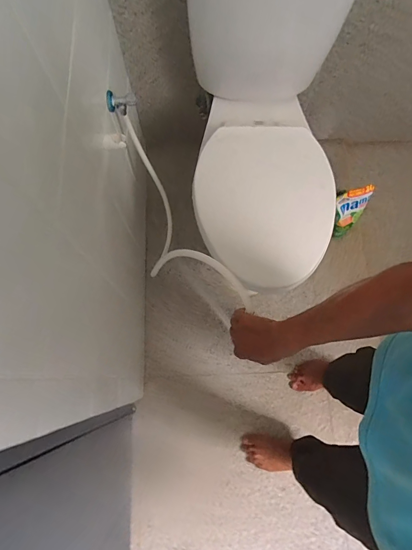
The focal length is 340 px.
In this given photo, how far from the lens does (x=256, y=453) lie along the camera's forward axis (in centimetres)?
103.5

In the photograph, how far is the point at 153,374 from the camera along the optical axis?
1.109 meters

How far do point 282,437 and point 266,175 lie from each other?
78.5 cm

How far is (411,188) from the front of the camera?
1.349 metres

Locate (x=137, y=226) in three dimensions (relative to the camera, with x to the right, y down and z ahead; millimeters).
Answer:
(-240, -168, 1203)

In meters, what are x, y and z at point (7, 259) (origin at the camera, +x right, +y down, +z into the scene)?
(-0.594, -0.045, 1.032)

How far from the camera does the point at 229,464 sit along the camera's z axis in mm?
1056

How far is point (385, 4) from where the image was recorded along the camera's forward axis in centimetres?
89.1

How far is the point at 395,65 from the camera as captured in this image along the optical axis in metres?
1.077

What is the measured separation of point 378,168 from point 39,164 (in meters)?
1.224

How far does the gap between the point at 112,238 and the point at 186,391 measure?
56.4 centimetres

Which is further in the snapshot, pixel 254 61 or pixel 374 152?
pixel 374 152

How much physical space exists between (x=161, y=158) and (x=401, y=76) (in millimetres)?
847

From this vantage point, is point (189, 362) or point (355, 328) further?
point (189, 362)

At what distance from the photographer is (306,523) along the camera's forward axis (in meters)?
1.010

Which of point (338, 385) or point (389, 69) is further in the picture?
point (389, 69)

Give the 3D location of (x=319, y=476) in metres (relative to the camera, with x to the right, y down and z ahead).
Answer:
(0.290, 0.513, 0.879)

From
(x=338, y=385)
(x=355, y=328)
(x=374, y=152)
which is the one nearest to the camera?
(x=355, y=328)

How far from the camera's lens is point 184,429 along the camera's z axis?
3.558 feet

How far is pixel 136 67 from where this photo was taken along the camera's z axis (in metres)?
1.017

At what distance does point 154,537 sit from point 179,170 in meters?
1.205

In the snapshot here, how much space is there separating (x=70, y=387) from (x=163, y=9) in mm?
1046

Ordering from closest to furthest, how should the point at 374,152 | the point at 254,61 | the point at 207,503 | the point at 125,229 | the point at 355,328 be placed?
1. the point at 355,328
2. the point at 254,61
3. the point at 207,503
4. the point at 125,229
5. the point at 374,152
